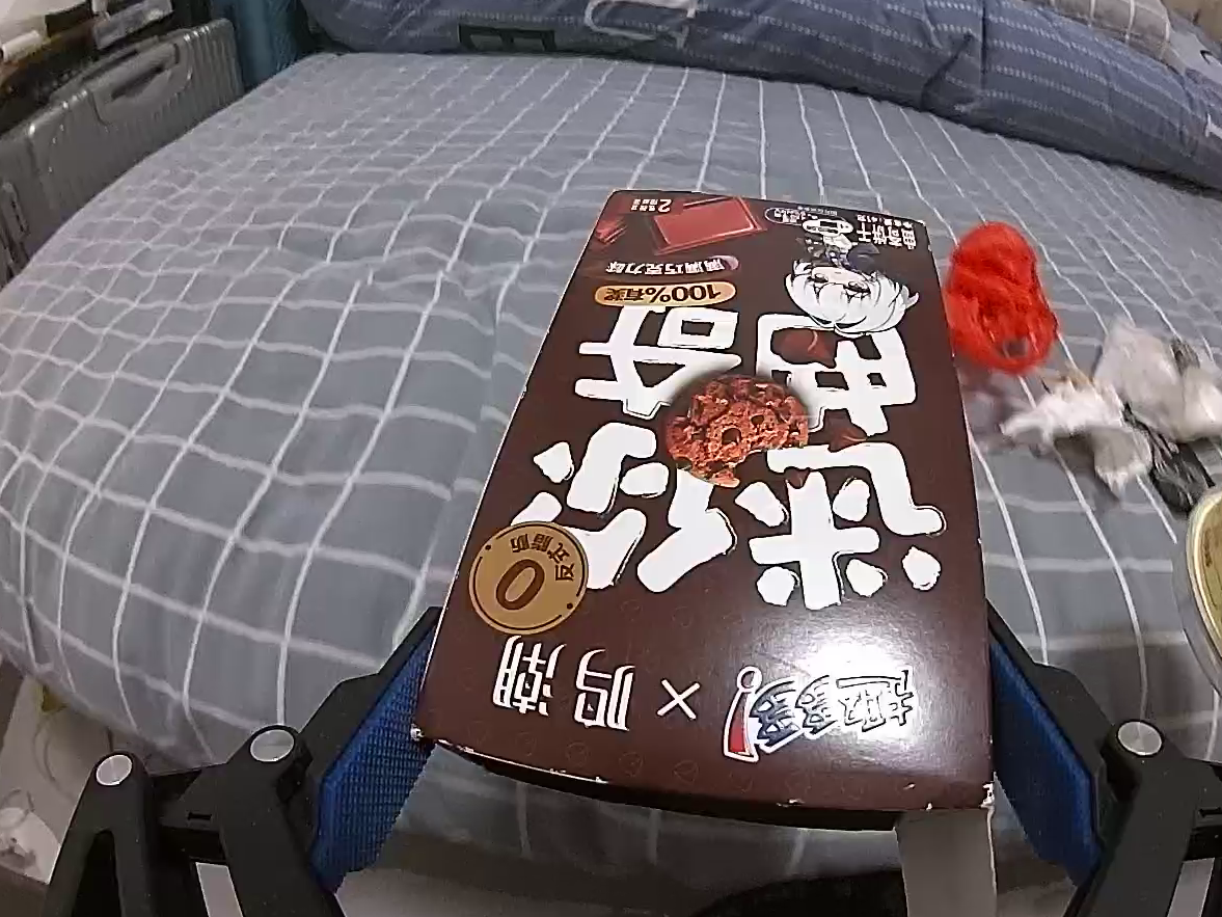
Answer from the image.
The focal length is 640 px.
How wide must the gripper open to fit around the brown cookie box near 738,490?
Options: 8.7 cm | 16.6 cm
8.7 cm
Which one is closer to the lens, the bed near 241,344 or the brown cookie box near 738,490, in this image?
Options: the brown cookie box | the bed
the brown cookie box
